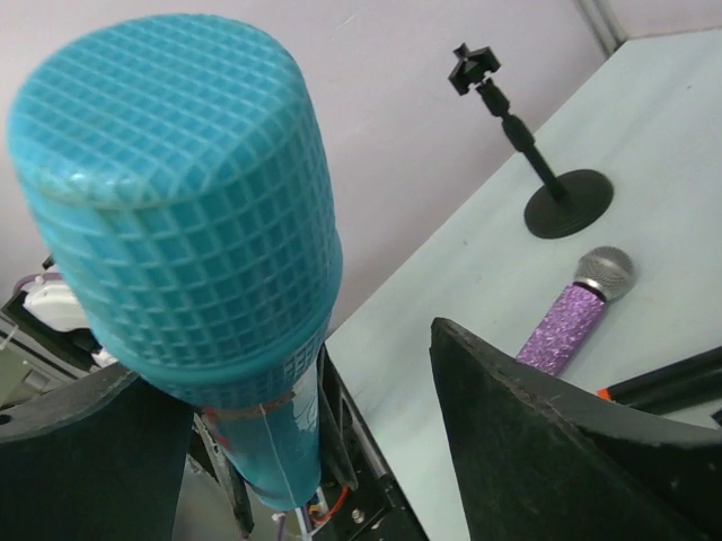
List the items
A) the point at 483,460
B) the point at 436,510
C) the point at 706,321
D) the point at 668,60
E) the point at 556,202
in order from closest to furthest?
the point at 483,460 → the point at 706,321 → the point at 436,510 → the point at 556,202 → the point at 668,60

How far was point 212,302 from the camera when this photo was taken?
0.07 metres

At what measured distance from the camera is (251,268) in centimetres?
7.1

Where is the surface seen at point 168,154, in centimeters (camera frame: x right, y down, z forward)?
(-2.5, -1.5, 6.0)

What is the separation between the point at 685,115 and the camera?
0.62 m

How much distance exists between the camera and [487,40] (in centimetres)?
80.6

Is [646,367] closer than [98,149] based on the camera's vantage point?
No

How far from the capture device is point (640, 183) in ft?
1.96

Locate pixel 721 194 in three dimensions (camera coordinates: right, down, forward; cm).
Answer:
(35.9, -7.6, 51.5)

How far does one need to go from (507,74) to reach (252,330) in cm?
87.0

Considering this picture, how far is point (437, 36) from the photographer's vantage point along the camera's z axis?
77.6cm

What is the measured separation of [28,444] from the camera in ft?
0.19

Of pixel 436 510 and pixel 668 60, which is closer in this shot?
pixel 436 510

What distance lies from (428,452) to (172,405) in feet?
1.54

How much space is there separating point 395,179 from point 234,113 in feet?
2.57

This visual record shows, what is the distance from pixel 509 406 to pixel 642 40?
0.90 meters

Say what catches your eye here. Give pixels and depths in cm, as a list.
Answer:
- purple glitter microphone (574,310): 48.6 cm

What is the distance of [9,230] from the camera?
65.9 cm
